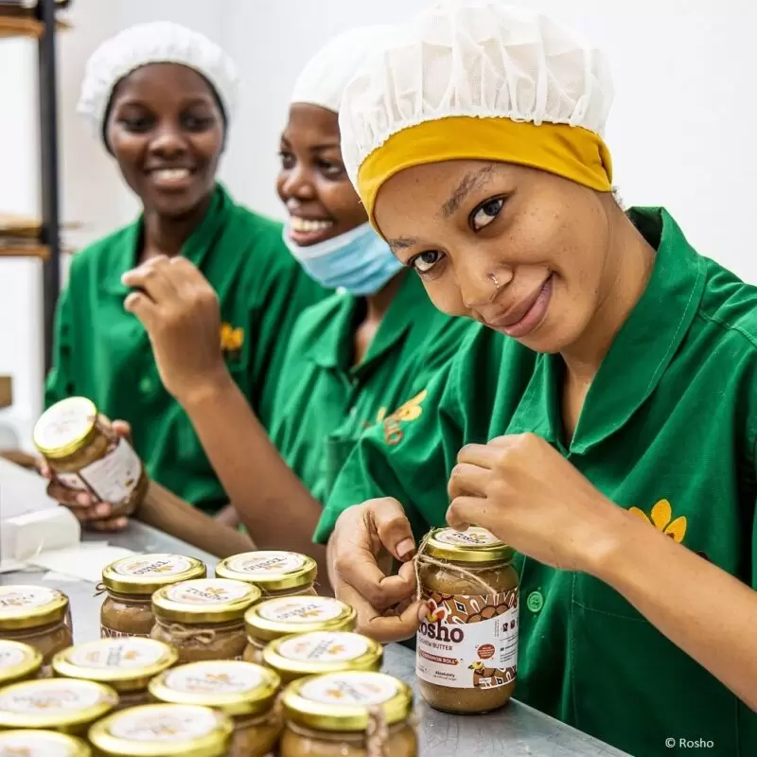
<question>Let me know whether the glass jar @ (x=466, y=622) exceeds 0.13 m in width. Answer yes or no.</question>
<answer>no</answer>
<question>In the real world, how long is the glass jar @ (x=466, y=622)? A rough figure will do.</question>
<answer>0.12 m</answer>
